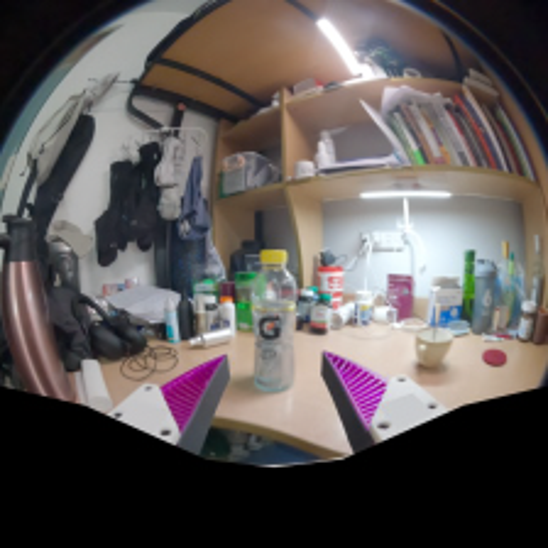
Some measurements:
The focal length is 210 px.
Prompt: To get the Gatorade-labelled bottle at 275,287 onto the bright strip light at 390,192, is the required image direction down or up?
Response: up

Prompt: When the Gatorade-labelled bottle at 275,287 is moved to the bright strip light at 390,192, does it go right or left in the photo?
Response: right

Prompt: Suppose the Gatorade-labelled bottle at 275,287 doesn't move. Would the bright strip light at 390,192 have to travel farther from the camera or closer to the camera to reach it?
Response: closer

